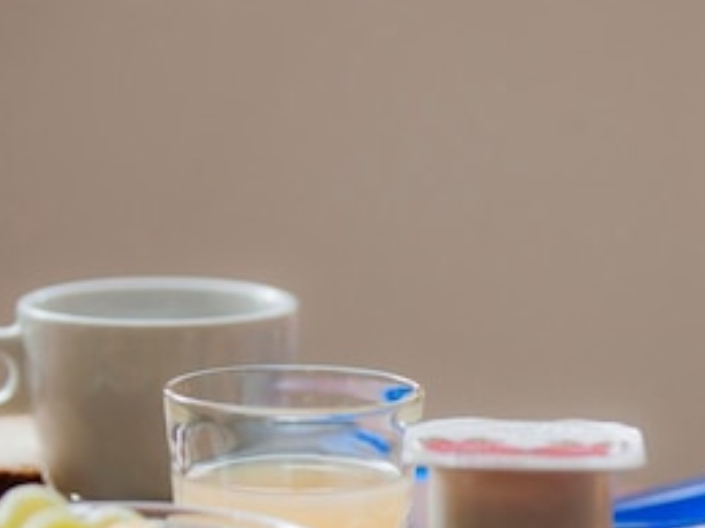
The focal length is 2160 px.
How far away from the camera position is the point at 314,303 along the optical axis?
2428 millimetres

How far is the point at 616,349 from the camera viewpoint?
2422 mm

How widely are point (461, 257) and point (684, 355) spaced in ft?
0.91

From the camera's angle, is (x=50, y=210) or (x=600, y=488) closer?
(x=600, y=488)

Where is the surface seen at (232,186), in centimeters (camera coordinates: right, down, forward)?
(-13, -9, 240)

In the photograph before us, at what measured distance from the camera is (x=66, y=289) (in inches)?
50.4

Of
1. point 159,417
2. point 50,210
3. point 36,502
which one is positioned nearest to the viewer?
point 36,502

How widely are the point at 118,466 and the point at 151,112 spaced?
4.03 feet

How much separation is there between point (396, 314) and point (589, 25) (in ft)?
1.27

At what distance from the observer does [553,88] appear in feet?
7.81

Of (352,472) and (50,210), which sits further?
(50,210)

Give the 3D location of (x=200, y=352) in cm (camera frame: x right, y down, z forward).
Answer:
(-8, 5, 119)

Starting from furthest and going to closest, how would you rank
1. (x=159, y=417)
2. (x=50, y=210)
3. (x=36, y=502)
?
(x=50, y=210) → (x=159, y=417) → (x=36, y=502)

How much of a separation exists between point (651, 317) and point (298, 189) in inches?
16.6

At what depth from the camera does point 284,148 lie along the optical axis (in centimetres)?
240

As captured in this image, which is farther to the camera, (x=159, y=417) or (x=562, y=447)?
(x=159, y=417)

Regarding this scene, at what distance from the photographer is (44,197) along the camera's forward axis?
241 centimetres

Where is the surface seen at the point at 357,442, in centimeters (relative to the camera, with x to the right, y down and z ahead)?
(0, 8, 94)

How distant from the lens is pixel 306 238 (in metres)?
2.41

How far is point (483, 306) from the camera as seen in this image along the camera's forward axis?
2.42 metres

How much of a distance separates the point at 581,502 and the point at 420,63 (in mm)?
1565

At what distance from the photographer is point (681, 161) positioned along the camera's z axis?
7.83ft

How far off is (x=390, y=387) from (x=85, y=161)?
4.71 ft
